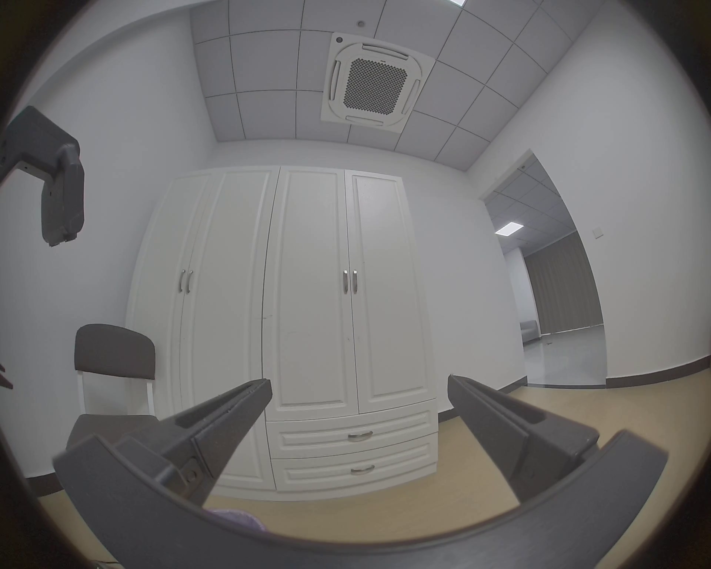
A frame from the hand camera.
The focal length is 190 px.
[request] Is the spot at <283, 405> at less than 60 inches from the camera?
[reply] Yes
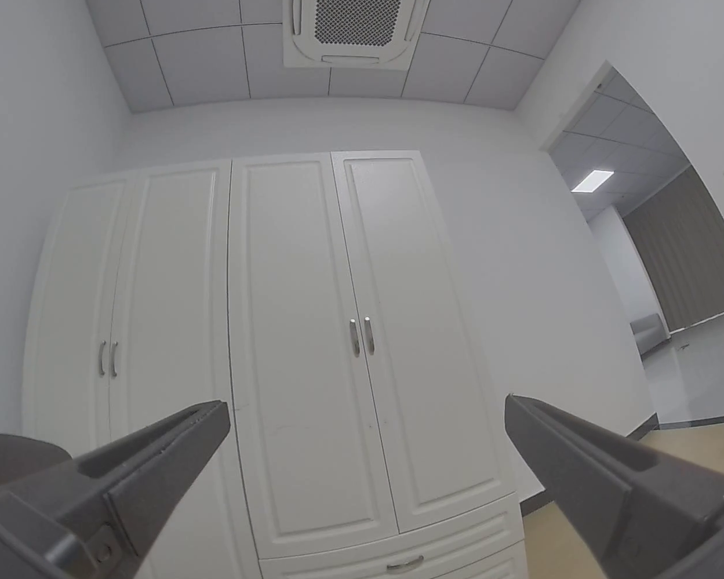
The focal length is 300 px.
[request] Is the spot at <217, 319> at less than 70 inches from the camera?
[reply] Yes
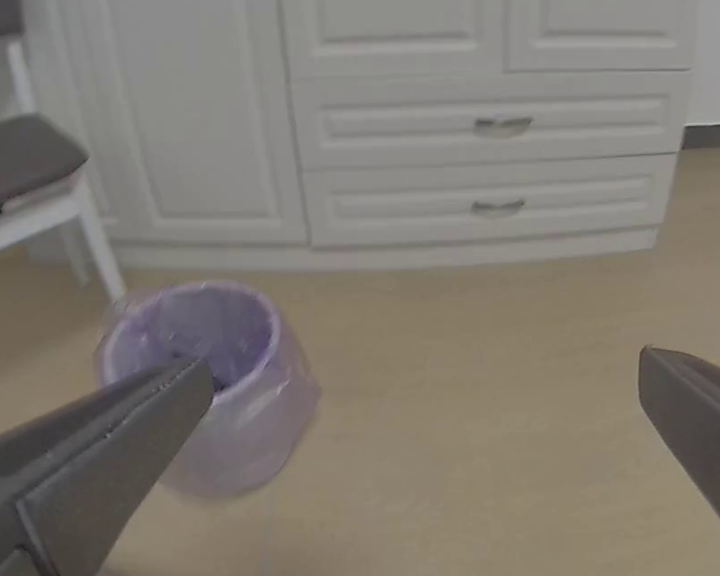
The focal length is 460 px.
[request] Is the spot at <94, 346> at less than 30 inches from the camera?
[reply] No
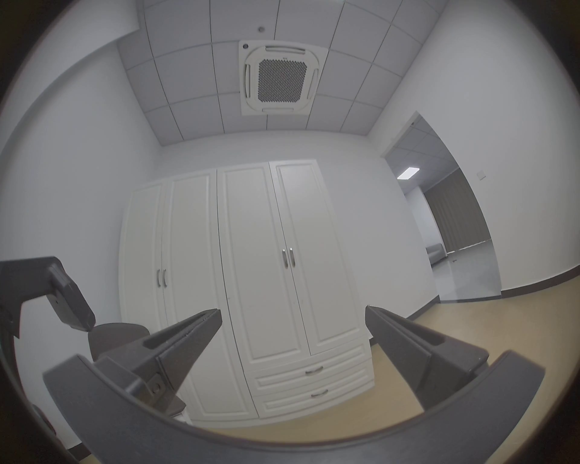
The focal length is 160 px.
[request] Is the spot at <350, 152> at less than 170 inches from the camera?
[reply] Yes
